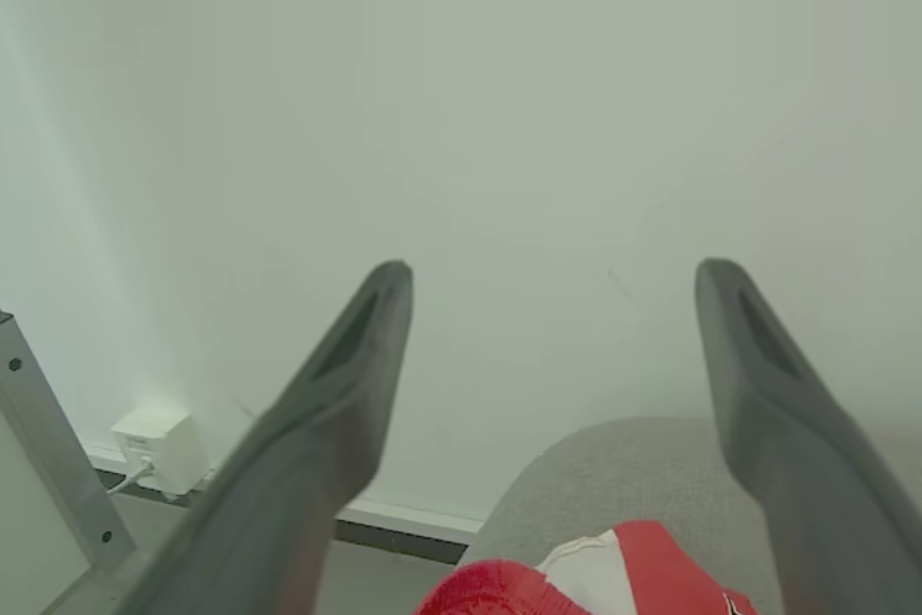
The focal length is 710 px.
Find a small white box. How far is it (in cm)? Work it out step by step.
Position in the image: (155, 435)
Opposite edges: (146, 406), (178, 495)
Size in the image = sqrt((178 - 146)**2 + (495 - 406)**2) = 95 px
True size ~ 11.8 cm
Depth = focal length * true size / size in the image = 710 * 11.8 / 95 = 88.2 cm
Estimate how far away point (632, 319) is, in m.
0.59
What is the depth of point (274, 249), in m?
0.71
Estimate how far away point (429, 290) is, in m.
0.65
